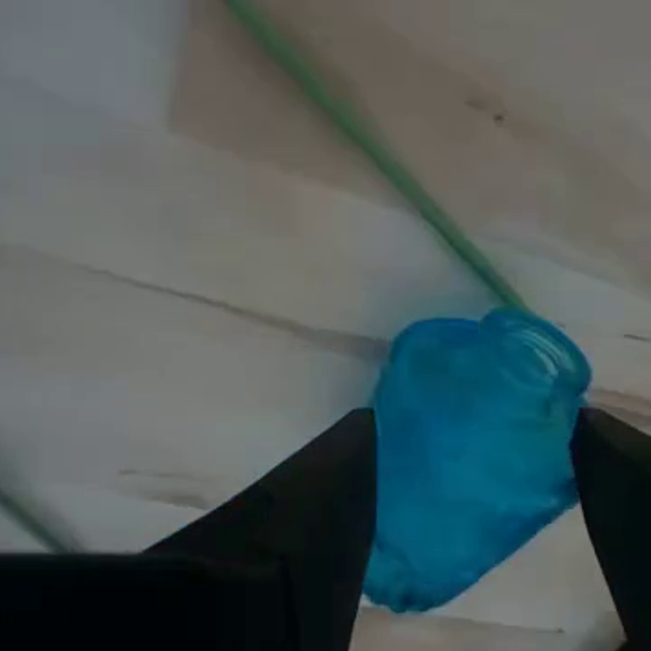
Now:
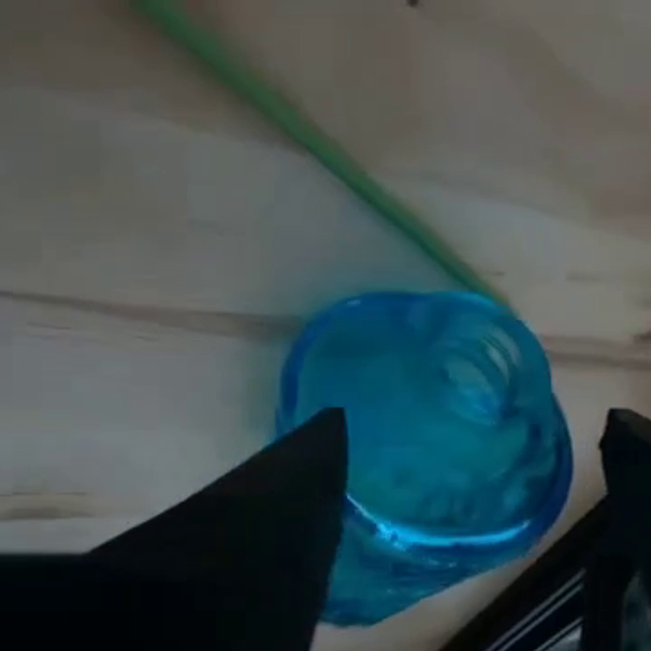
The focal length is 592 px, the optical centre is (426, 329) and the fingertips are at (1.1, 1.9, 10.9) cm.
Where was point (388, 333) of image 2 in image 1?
[459, 336]
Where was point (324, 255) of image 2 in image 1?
[416, 289]
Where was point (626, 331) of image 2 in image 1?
out of view
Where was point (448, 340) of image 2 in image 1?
[505, 341]
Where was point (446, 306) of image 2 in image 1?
[502, 316]
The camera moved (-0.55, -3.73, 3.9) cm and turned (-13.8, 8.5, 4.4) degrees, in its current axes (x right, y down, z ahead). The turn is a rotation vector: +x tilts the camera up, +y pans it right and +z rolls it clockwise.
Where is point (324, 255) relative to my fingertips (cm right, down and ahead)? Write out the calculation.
Match in image 1: (416, 289)
Lens distortion: small
With the camera's turn undone = (416, 289) rotated by (13.8, -8.5, -4.4) degrees = (315, 143)
Parallax in y = 143 - 255 = -112 px
Pixels from centre = 143 - 329 = -186 px
Depth = (focal length × move down - pixels from centre × move ahead) / parallax = (592 × (-3.73) - (-186) × 3.9) / (-112) = (-2208.16 - (-725.4)) / (-112) = -1482.76 / (-112) = 13.2 cm
Right of the camera = (x - centre x) × depth / focal length = (324 - 426) × 13.2 / 592 = -2.3 cm
Down from the camera = (y - centre y) × depth / focal length = (255 - 329) × 13.2 / 592 = -1.6 cm
From the fingertips = (right, down, depth) - fingertips = (-2.3, -1.6, 13.2) - (1.1, 1.9, 10.9) = (-3.4, -3.5, 2.3) cm
Between the fingers? no
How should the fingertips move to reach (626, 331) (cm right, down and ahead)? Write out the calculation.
Match in image 1: out of view, so can't triangulate
Depth by eye ≈ 19.5 cm
Right of the camera = (x - centre x) × depth / focal length = (626 - 426) × 19.5 / 592 = 6.6 cm
Down from the camera = (y - centre y) × depth / focal length = (331 - 329) × 19.5 / 592 = 0.1 cm
From the fingertips = (right, down, depth) - fingertips = (6.6, 0.1, 19.5) - (1.1, 1.9, 10.9) = (5.5, -1.8, 8.6) cm
Between the fingers? no
